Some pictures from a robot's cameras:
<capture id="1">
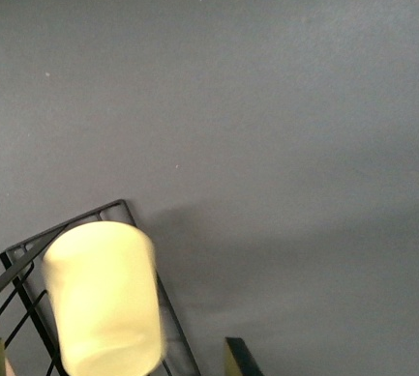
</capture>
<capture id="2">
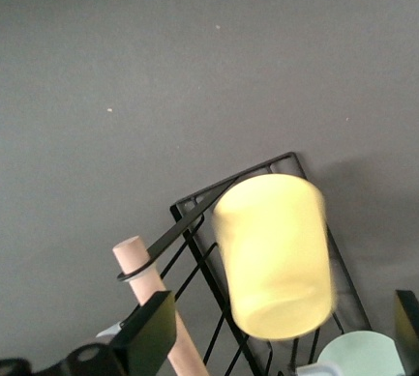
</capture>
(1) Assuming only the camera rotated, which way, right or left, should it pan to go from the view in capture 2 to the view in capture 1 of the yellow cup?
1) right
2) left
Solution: 1) right
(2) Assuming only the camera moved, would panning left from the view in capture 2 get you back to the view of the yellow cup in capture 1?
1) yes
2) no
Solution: 2) no
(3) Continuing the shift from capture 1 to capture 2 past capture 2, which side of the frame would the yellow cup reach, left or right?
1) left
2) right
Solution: 2) right
